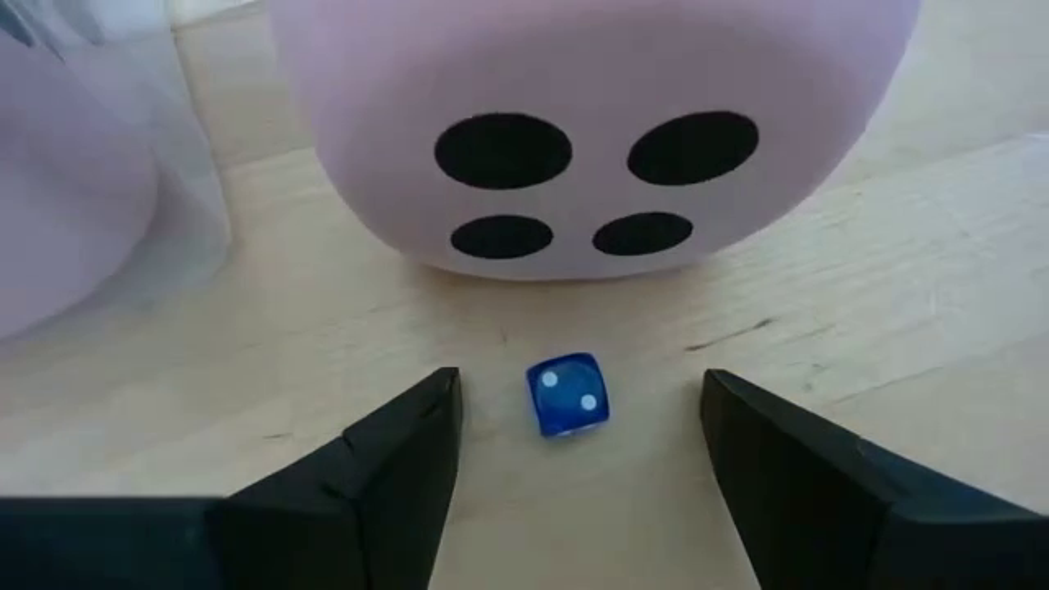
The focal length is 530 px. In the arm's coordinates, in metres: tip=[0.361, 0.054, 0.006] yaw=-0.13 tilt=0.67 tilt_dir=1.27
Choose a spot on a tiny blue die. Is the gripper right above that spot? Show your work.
Tiny blue die: at (566, 394)
Where the gripper would land: (578, 392)
Gap right in the picture: about -0.003 m
Gap up in the picture: about 0.000 m
Picture right, in the arm's axes = (cos(yaw), sin(yaw)) = (cos(-0.13), sin(-0.13)) = (0.992, -0.130)
Picture up, in the arm's axes = (-sin(yaw), cos(yaw)) = (0.130, 0.992)
Move = gap right * picture right + gap up * picture up = -0.003 * (0.992, -0.130) + 0.000 * (0.130, 0.992) = (-0.003, 0.000) m
Goal = tip + move = (0.361, 0.054) + (-0.003, 0.000) = (0.358, 0.054) m
Distance to move = sqrt((-0.003)^2 + 0.000^2) = 0.003 m
Lined up (within 0.02 m)? 0.003 < 0.02, so yes
